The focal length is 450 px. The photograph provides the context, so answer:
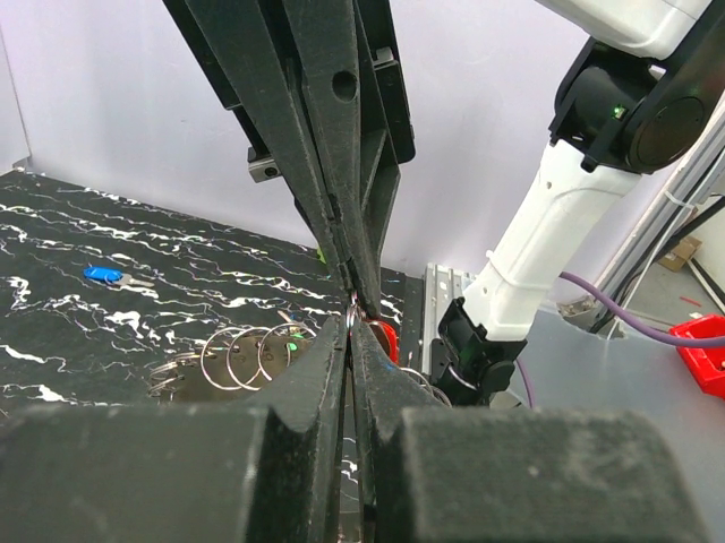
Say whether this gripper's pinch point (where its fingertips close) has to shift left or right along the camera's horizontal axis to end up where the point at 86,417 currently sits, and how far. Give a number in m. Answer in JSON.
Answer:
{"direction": "left", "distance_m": 0.019}

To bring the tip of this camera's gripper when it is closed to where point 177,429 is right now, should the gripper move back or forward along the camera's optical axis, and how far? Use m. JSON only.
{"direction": "back", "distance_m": 0.113}

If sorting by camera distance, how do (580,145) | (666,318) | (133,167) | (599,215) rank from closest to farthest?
(580,145) → (599,215) → (133,167) → (666,318)

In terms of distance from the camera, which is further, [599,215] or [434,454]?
[599,215]

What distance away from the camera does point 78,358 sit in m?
0.49

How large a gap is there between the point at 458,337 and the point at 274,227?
1.335ft

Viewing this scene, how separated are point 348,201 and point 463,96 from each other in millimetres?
541

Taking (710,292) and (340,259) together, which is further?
(710,292)

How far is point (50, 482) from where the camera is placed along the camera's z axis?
1.25 inches

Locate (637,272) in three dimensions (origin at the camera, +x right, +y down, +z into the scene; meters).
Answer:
(0.451, -0.005, 0.700)

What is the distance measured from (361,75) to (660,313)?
8.656 ft

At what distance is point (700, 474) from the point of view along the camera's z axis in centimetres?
55.7

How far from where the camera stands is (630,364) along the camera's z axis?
701mm

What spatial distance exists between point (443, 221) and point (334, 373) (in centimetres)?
67.0

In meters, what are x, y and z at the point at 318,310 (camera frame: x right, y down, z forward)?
(-0.051, 0.051, 0.642)

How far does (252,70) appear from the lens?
0.456 ft

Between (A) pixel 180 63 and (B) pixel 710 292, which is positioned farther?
(B) pixel 710 292

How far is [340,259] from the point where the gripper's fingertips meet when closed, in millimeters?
25

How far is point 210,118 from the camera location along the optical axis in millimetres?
688

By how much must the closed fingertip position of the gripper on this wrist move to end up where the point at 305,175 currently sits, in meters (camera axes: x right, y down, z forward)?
(-0.015, -0.052, 0.002)

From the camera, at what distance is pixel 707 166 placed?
1.912 ft

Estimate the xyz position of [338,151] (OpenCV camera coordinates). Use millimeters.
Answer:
(-5, -42, 149)

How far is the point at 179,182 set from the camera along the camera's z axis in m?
0.77

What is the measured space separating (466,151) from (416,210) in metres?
0.13

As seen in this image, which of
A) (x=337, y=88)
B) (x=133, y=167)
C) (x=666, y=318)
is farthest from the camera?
(x=666, y=318)

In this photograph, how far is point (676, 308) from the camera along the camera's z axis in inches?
92.16

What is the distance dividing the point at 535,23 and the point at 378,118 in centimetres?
50.0
